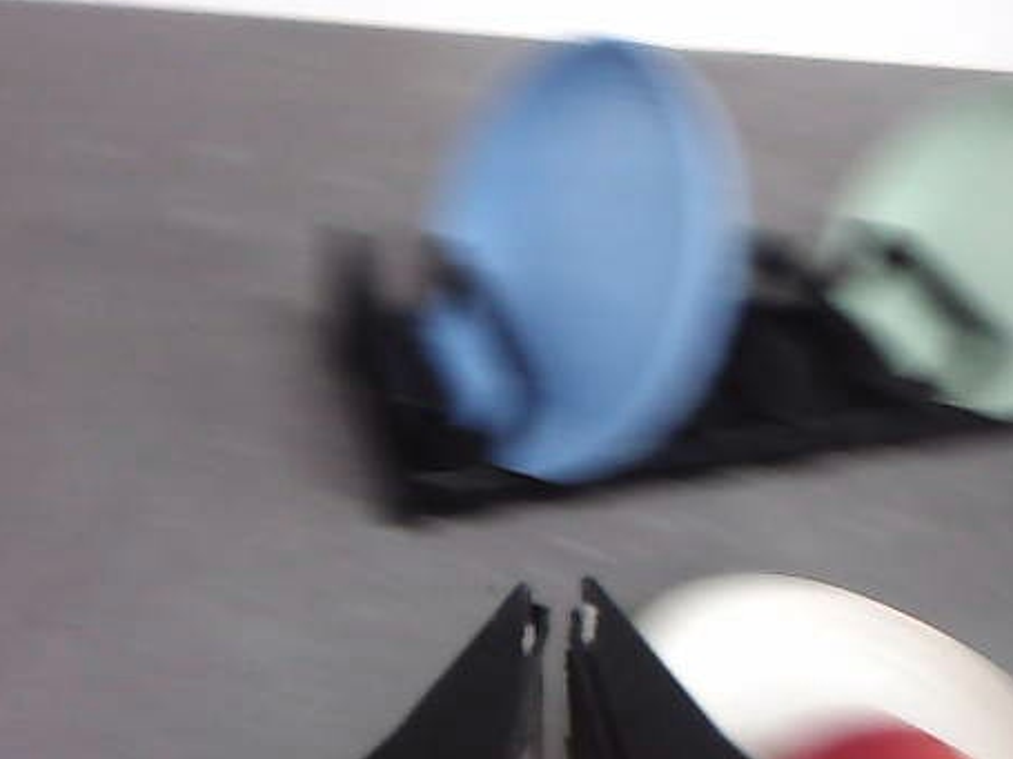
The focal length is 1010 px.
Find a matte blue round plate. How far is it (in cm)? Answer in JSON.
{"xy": [588, 214], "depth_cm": 48.8}
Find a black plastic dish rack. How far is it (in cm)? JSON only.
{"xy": [807, 388], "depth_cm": 55.2}
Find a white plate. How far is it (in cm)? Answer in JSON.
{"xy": [782, 659], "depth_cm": 42.8}
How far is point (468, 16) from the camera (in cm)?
84.1
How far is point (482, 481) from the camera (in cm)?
45.1
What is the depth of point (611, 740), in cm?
8.9
